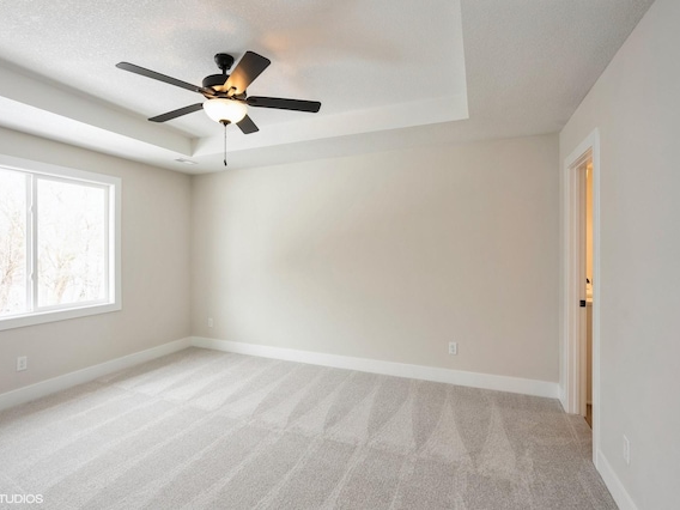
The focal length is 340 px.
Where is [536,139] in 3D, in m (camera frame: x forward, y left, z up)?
(3.26, -1.85, 1.09)

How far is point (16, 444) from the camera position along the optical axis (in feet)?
7.66

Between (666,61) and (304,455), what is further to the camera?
(304,455)

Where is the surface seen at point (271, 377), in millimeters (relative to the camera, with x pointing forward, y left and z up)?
(3665, 759, -1341)

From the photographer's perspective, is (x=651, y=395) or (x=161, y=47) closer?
(x=651, y=395)

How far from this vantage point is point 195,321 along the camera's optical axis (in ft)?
16.0

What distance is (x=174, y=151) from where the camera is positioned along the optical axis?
3670 mm

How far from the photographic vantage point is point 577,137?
262cm

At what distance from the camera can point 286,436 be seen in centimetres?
252

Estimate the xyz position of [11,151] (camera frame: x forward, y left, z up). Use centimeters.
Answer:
(292, 296, 93)

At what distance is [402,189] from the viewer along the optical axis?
3742 mm

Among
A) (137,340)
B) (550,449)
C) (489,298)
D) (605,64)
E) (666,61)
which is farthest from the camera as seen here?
(137,340)

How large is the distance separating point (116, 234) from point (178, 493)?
3.03 m

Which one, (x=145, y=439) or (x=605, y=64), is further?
(x=145, y=439)

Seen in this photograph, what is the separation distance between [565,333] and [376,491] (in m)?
2.11

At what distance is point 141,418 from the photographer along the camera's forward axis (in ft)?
9.03

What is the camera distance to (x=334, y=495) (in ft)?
6.33

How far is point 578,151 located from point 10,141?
4.72m

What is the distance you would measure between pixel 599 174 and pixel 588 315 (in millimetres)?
1448

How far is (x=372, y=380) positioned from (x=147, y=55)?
345cm

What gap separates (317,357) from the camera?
4121mm

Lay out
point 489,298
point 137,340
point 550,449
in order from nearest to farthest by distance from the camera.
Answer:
point 550,449, point 489,298, point 137,340

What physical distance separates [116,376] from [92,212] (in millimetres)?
1864
